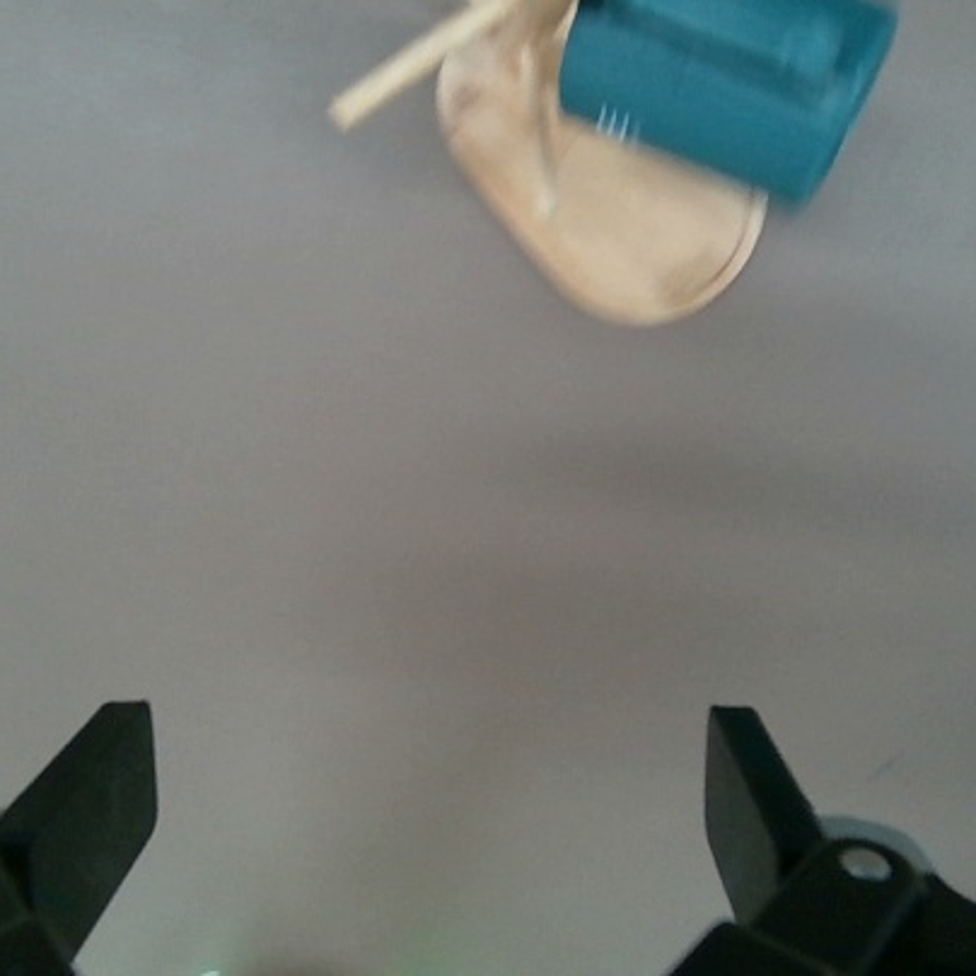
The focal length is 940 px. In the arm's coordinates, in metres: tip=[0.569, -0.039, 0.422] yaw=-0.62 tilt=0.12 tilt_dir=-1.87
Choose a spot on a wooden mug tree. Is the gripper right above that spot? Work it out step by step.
Wooden mug tree: pixel (638, 237)
Spot straight below the gripper: (446, 372)
Offset right in the picture ~ 0.117 m
Offset up in the picture ~ 0.081 m
Picture right, in the arm's axes = (cos(yaw), sin(yaw)) = (cos(-0.62), sin(-0.62)) = (0.814, -0.581)
Picture up, in the arm's axes = (-sin(yaw), cos(yaw)) = (0.581, 0.814)
Move = offset right * picture right + offset up * picture up = 0.117 * (0.814, -0.581) + 0.081 * (0.581, 0.814) = (0.142, -0.002) m
Goal = tip + move = (0.569, -0.039) + (0.142, -0.002) = (0.711, -0.041) m
Length of the move = sqrt(0.142**2 + (-0.002)**2) = 0.142 m
Lined up (within 0.02 m)? 0.142 >= 0.02, so no
